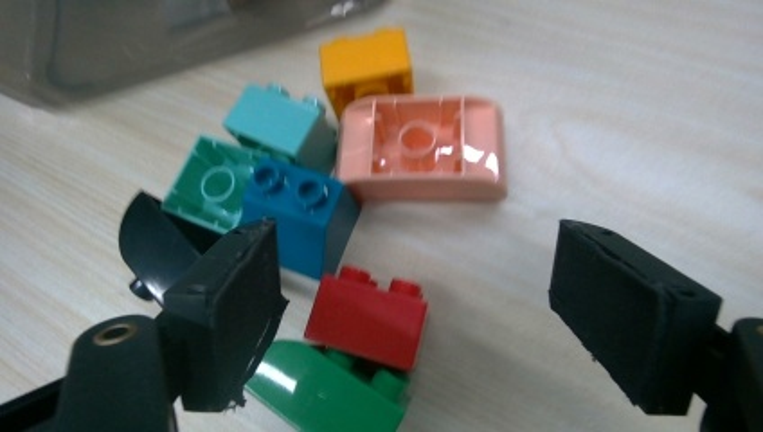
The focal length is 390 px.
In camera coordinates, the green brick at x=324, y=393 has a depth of 10 cm.
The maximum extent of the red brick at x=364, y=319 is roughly 3 cm.
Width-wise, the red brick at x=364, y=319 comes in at 2 cm.
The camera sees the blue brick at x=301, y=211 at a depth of 12 cm.
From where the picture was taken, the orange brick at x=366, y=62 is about 14 cm away.
